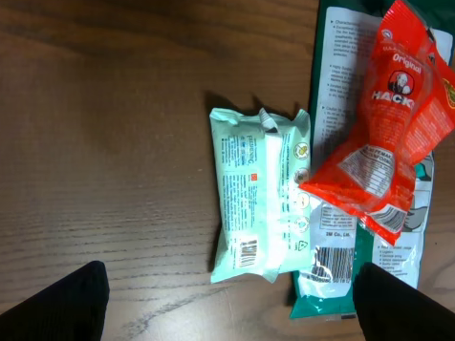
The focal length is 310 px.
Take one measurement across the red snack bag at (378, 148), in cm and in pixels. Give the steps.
Physical size ≈ 14.4 cm
Edges: (345, 210), (435, 47)
Size in pixels = √((435 − 345)² + (210 − 47)²) = 186 px
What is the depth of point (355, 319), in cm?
29.5
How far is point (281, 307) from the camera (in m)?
0.272
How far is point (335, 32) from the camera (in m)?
0.249
